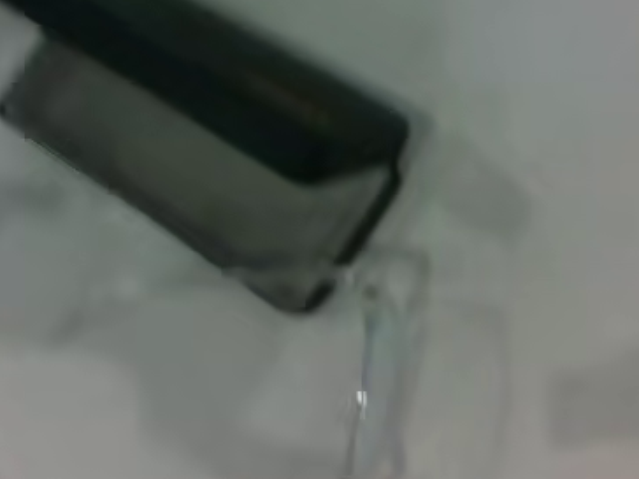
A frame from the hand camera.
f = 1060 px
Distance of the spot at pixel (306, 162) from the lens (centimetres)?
Approximately 31.3 centimetres.
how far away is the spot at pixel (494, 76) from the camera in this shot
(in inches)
Approximately 14.9 inches.
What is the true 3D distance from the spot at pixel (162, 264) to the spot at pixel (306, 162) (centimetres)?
Approximately 11.1 centimetres.
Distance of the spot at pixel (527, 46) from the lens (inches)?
Approximately 14.9 inches.
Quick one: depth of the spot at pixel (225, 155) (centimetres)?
Approximately 40.1 centimetres.
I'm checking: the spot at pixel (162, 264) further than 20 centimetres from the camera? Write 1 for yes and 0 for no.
1
